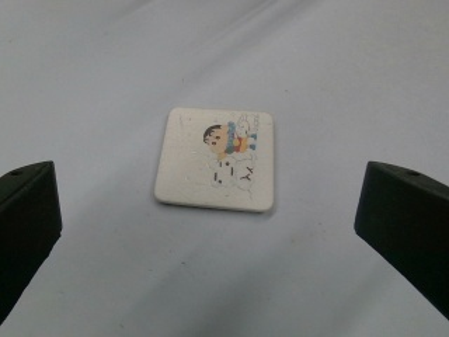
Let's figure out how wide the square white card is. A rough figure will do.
about 0.06 m
